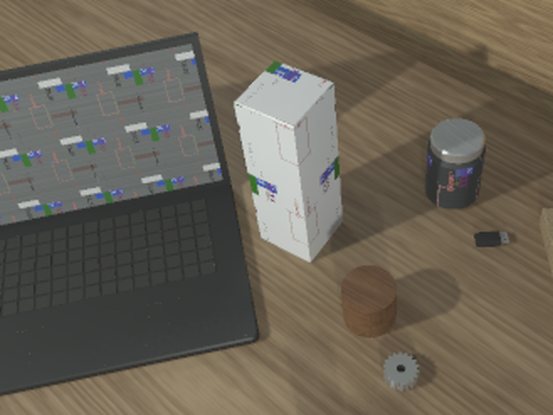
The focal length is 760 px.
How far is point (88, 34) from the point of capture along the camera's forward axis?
118.3 cm

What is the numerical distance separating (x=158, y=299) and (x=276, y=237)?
0.493 feet

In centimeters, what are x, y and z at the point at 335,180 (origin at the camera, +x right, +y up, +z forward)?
(6.4, 3.0, 83.0)

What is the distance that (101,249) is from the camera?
89.4cm

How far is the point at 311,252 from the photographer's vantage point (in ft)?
2.811

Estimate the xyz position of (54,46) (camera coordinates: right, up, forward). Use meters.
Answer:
(-0.344, 0.250, 1.173)

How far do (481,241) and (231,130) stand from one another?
36.2 centimetres

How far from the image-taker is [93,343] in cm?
81.5

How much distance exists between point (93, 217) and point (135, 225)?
0.058 meters

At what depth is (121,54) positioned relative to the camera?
81.2cm

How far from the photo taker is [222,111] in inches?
40.93

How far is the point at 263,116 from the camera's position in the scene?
2.345 feet

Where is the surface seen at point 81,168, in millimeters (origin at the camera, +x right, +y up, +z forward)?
(-230, 46, 892)

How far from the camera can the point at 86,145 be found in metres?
0.874

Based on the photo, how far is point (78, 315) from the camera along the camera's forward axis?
841 mm
